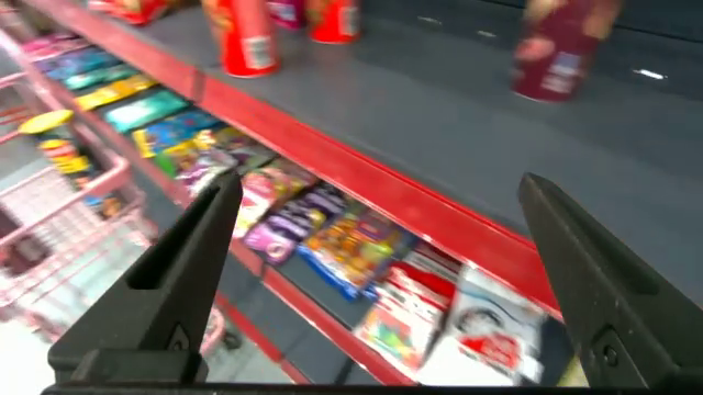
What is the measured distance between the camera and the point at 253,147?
1012mm

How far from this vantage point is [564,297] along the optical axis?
0.100 meters

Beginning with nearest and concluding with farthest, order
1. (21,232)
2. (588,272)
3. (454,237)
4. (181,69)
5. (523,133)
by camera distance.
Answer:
(588,272), (454,237), (523,133), (181,69), (21,232)

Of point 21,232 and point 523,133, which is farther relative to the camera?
point 21,232

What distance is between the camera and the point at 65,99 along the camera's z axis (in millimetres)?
1281

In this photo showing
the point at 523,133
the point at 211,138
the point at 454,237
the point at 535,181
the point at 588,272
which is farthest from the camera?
the point at 211,138

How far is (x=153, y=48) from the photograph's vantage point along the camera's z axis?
1.621 ft

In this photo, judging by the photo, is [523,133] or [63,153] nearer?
[523,133]

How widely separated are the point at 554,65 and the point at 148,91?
4.316 feet

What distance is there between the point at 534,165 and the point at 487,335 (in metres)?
0.383

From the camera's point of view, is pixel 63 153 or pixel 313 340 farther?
pixel 313 340

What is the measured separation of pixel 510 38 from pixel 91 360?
53.9 cm

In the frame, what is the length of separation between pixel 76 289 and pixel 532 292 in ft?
5.118

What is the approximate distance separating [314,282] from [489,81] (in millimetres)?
469

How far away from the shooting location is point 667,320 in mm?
70

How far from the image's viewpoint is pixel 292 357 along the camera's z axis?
1015 millimetres

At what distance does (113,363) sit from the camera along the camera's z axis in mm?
63

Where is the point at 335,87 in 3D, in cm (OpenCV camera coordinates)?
(-1.8, -12.2, 39.8)

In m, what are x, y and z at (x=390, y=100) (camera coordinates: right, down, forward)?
(0.041, -0.103, 0.380)

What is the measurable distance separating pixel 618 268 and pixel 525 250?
16.5 cm

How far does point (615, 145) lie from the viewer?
0.324 metres

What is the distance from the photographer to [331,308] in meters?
0.661

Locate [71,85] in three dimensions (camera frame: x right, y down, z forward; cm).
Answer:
(-100.0, -40.8, 128.9)
